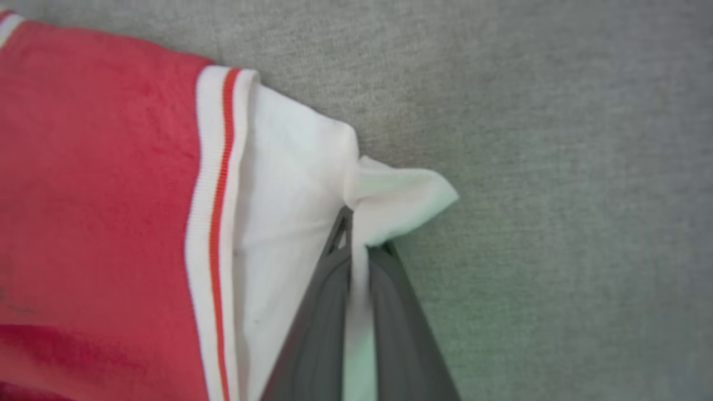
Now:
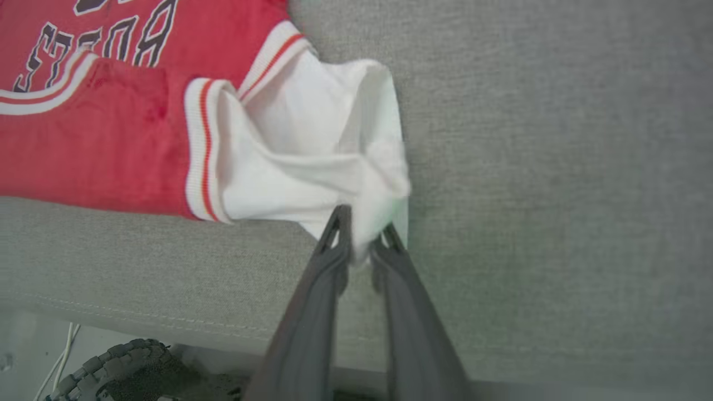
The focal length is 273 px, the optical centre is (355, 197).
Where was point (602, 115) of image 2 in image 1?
out of view
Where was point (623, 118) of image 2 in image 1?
out of view
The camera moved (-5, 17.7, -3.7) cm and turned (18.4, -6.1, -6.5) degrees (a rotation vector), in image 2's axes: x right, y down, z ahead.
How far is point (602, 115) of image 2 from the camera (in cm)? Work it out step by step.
Match in image 1: out of view, so can't triangulate
Estimated depth ≈ 10.2 cm
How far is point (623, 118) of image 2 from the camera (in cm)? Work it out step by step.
Match in image 1: out of view, so can't triangulate
Estimated depth ≈ 10.0 cm
